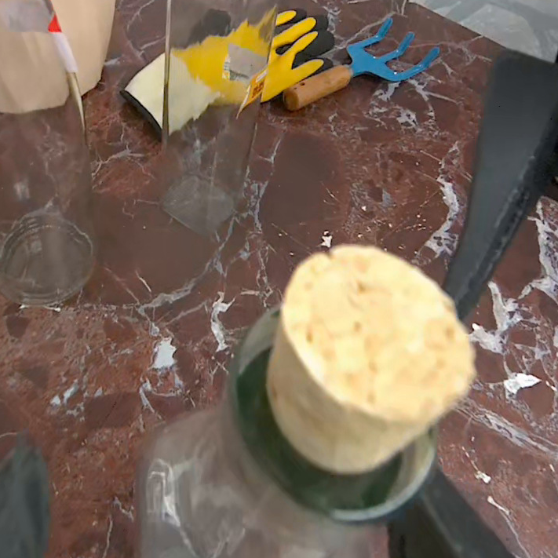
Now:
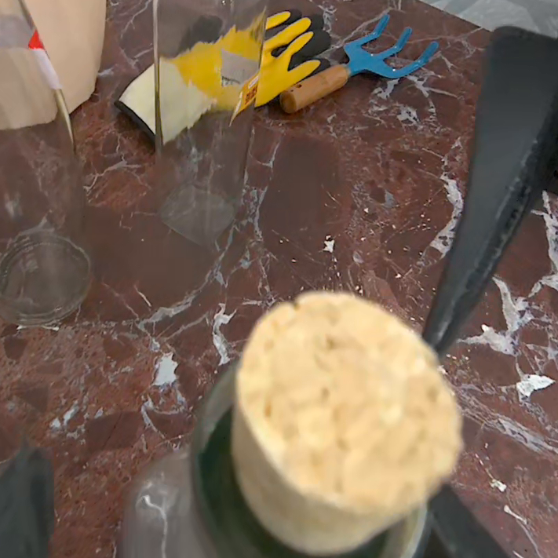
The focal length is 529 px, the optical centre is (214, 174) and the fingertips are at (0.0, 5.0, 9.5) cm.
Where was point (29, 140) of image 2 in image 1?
[37, 124]
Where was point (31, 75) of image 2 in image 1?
[43, 59]
